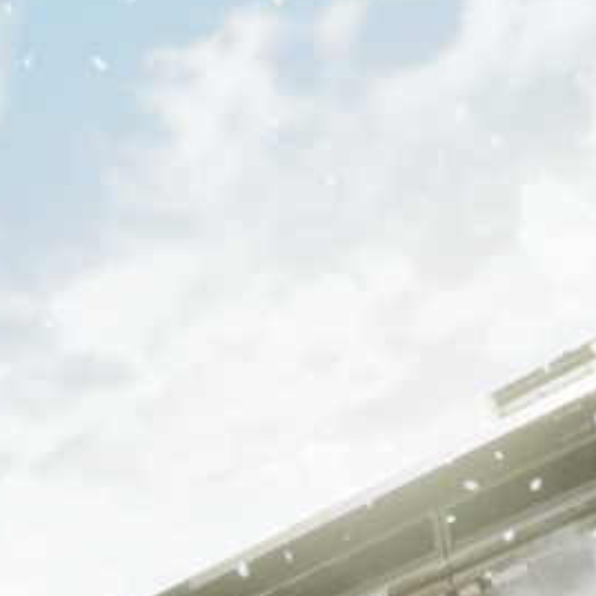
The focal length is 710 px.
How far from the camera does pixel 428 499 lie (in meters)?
9.64

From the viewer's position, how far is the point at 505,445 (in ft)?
31.7

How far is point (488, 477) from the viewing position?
9.24 m

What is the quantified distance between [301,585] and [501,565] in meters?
7.17

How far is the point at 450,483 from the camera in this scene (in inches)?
383

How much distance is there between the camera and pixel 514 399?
41.9ft

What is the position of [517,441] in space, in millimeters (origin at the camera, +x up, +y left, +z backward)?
(-2040, -3000, -9581)

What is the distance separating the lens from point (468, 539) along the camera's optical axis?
25.2 ft

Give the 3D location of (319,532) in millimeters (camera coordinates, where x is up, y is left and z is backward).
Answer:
(-3702, -326, -10632)

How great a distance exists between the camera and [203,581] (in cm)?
1168

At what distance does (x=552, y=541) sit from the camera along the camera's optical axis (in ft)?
22.9

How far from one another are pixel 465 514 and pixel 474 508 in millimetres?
219

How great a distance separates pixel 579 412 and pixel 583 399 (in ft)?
0.99

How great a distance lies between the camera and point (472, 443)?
1031cm

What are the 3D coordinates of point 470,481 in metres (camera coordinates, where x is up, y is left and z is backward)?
(-2.56, -2.33, -9.40)
